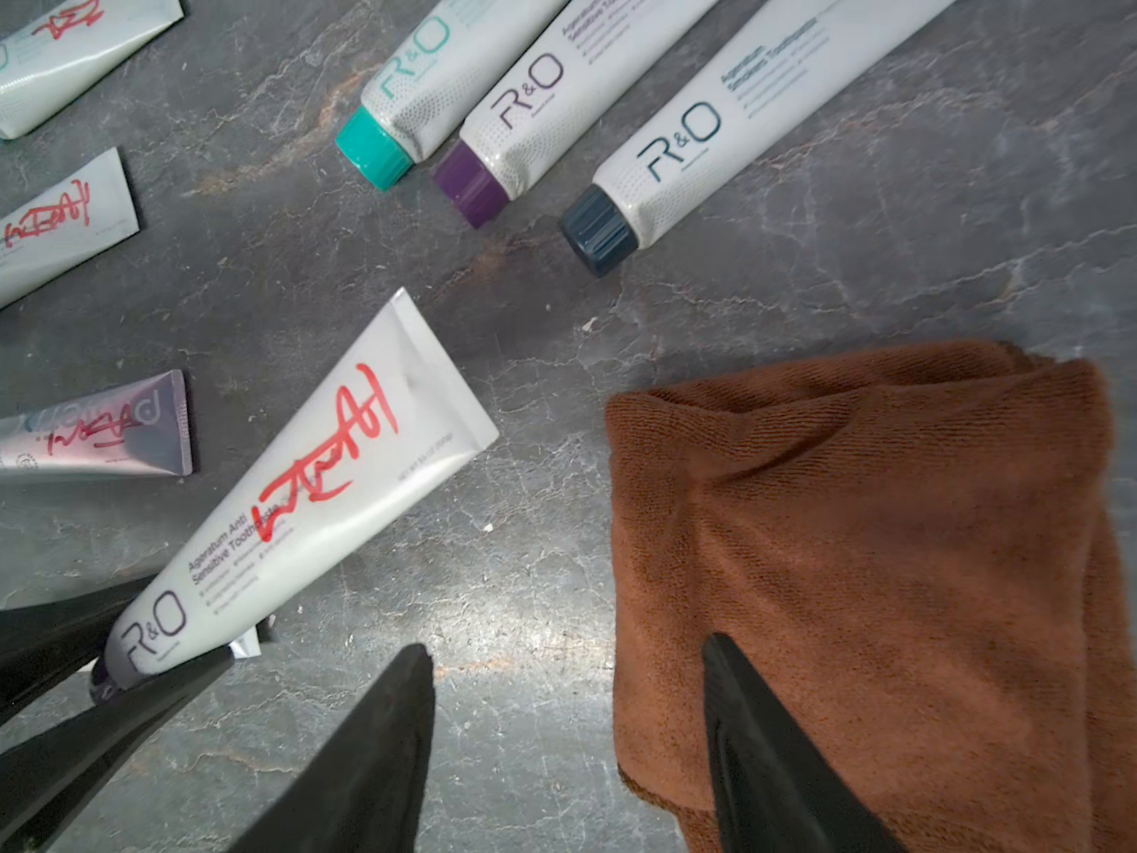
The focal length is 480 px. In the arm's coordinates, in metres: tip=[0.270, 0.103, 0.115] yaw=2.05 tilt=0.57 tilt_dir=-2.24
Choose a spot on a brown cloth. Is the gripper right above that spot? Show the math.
Brown cloth: pixel (860, 513)
Going straight down, the gripper lands at: (624, 575)
Offset right in the image ≈ 0.077 m
Offset up in the image ≈ 0.025 m
Image right, in the arm's axes = (cos(yaw), sin(yaw)) = (cos(2.05), sin(2.05)) = (-0.461, 0.887)
Image up, in the arm's axes = (-sin(yaw), cos(yaw)) = (-0.887, -0.461)
Move = offset right * image right + offset up * image up = 0.077 * (-0.461, 0.887) + 0.025 * (-0.887, -0.461) = (-0.058, 0.057) m
Target = tip + move = (0.270, 0.103) + (-0.058, 0.057) = (0.212, 0.160) m
Distance to move = sqrt((-0.058)^2 + 0.057^2) = 0.081 m
Lined up (within 0.02 m)? 0.081 >= 0.02, so no
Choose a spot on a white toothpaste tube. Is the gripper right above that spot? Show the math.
White toothpaste tube: pixel (808, 45)
Going straight down, the gripper lands at: (624, 575)
Offset right in the image ≈ 0.064 m
Offset up in the image ≈ 0.174 m
Image right, in the arm's axes = (cos(yaw), sin(yaw)) = (cos(2.05), sin(2.05)) = (-0.461, 0.887)
Image up, in the arm's axes = (-sin(yaw), cos(yaw)) = (-0.887, -0.461)
Move = offset right * image right + offset up * image up = 0.064 * (-0.461, 0.887) + 0.174 * (-0.887, -0.461) = (-0.184, -0.023) m
Target = tip + move = (0.270, 0.103) + (-0.184, -0.023) = (0.086, 0.080) m
Distance to move = sqrt((-0.184)^2 + (-0.023)^2) = 0.185 m
Lined up (within 0.02 m)? 0.185 >= 0.02, so no
